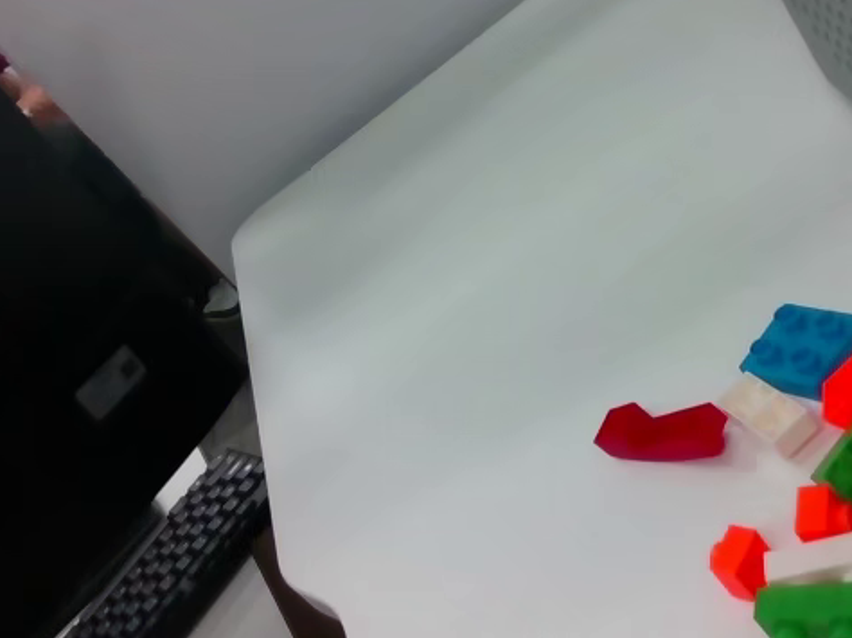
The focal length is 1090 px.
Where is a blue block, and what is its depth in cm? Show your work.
Location: (804, 342)
Endpoints: (778, 386), (830, 311)
Apparent span = √((830 − 778)² + (386 − 311)²) = 91 px
True span ≈ 3.2 cm
Depth = focal length × true span / apparent span = 1090 × 3.2 / 91 = 38.3 cm
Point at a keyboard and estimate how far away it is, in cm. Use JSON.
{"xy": [133, 626], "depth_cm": 83.4}
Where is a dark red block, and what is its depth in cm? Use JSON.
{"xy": [633, 435], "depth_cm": 39.5}
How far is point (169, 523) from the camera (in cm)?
88.1
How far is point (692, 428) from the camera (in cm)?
38.0
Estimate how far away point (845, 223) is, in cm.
42.0
